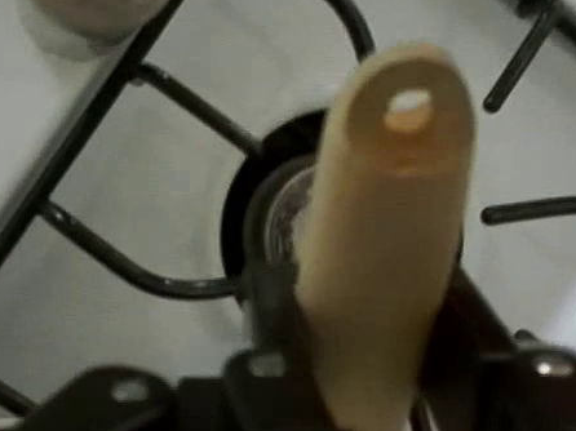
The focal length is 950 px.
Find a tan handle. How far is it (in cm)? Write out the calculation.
Pixel: (395, 149)
Opposite edges: (301, 237), (452, 270)
Apparent size = sqrt((452 - 301)**2 + (270 - 237)**2) = 155 px
True size ~ 2.3 cm
Distance from the camera = focal length * true size / apparent size = 950 * 2.3 / 155 = 14.1 cm
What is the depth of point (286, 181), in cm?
36.8
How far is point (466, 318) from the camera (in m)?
0.148
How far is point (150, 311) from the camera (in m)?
0.360
